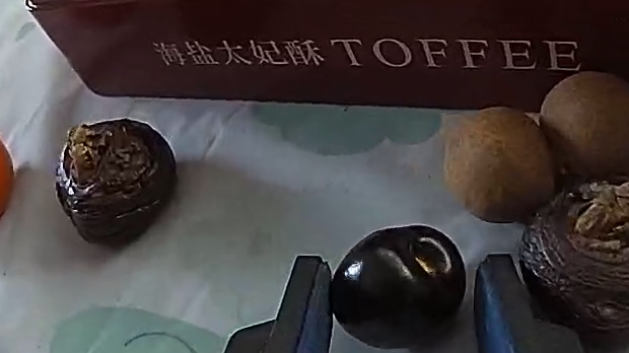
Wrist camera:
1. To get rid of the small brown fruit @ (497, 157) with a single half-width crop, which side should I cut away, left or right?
right
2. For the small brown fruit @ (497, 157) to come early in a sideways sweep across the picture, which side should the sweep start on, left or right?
right
